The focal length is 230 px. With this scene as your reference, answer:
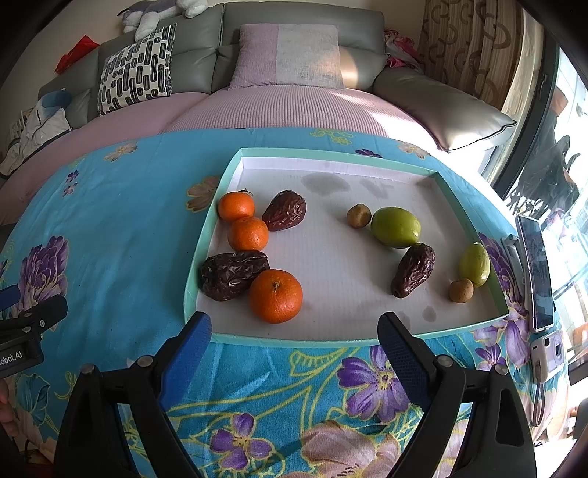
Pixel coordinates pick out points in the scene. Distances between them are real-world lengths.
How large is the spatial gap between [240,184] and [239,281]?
148 millimetres

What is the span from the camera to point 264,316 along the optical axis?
0.486ft

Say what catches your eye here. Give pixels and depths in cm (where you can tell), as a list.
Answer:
- grey sofa (294, 14)
- phone (536, 272)
- shallow teal tray (330, 156): 27.2 cm

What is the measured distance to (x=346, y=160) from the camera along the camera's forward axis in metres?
0.275

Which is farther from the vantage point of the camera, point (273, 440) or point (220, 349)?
point (220, 349)

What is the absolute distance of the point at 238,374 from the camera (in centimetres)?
14.0

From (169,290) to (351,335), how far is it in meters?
0.157

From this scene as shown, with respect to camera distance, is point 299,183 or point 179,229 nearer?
point 179,229

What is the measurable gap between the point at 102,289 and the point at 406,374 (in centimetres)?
25.6

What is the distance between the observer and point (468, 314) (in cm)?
17.0

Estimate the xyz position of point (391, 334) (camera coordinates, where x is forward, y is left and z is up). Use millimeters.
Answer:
(90, -44, -37)

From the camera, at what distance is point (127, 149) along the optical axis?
34.0 centimetres

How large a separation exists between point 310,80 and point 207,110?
14.93 inches

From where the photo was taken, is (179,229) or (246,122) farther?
(246,122)

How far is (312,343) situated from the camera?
135mm

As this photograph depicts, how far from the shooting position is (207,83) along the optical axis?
2.403 feet

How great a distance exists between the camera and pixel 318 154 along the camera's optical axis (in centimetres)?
27.1

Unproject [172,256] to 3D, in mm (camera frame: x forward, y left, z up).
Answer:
(196, 116, -4)
